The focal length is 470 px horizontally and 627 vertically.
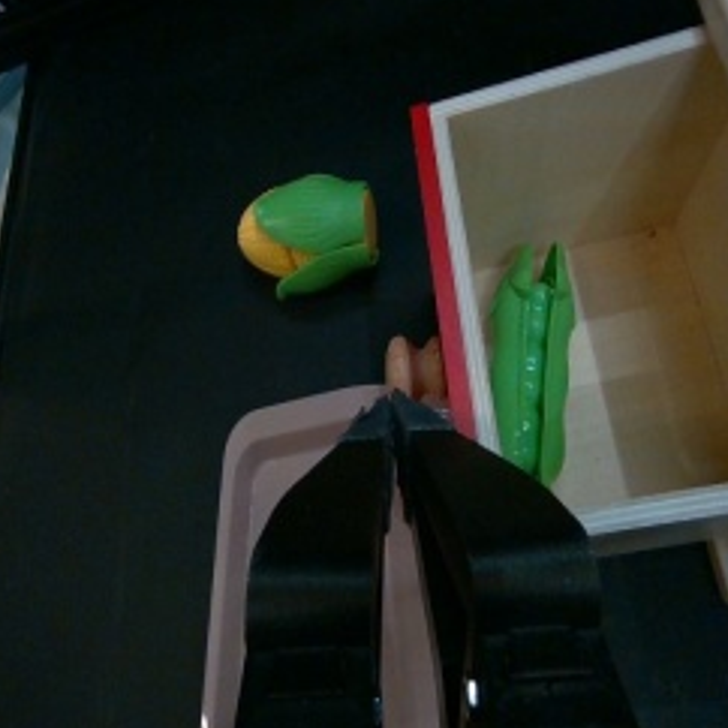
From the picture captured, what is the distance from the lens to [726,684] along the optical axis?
0.179 metres

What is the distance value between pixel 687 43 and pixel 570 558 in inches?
5.79

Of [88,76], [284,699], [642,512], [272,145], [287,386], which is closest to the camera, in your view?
[284,699]

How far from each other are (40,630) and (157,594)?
0.225 ft

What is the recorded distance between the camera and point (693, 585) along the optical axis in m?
0.190

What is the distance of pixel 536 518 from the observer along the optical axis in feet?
0.254

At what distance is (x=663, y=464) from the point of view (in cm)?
19.4

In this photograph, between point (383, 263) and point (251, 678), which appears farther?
point (383, 263)

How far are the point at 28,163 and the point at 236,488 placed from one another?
0.287 m

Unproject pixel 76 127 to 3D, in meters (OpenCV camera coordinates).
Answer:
(-0.224, -0.138, 0.369)

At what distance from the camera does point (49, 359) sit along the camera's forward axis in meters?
0.305

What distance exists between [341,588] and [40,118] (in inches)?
17.33

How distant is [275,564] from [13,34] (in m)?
0.474

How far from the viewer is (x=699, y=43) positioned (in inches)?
5.82

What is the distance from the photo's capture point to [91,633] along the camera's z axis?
244 millimetres

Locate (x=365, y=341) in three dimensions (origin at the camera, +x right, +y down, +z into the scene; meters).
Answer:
(0.001, -0.009, 0.258)

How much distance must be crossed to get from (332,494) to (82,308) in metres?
0.288

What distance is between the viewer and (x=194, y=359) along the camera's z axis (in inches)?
11.00

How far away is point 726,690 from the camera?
0.178 metres

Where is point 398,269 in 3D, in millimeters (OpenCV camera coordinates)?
(20, -40, 266)

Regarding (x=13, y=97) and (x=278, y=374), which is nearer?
(x=278, y=374)

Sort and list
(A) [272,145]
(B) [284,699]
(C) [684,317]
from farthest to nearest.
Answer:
1. (A) [272,145]
2. (C) [684,317]
3. (B) [284,699]

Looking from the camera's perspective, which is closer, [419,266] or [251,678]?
[251,678]
